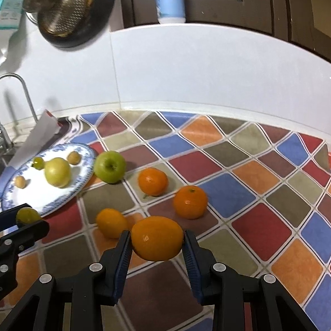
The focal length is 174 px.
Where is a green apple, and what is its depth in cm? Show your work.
Pixel: (109, 166)
Endpoints: (104, 182), (116, 151)
Size in pixels = √((116 - 104)² + (182 - 151)²) = 33 px
Actual size ≈ 4.8 cm
Depth = focal length · actual size / size in pixels = 174 · 4.8 / 33 = 25.3 cm
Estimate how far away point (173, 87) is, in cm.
33.5
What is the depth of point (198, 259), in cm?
8.1
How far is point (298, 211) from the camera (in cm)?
19.8
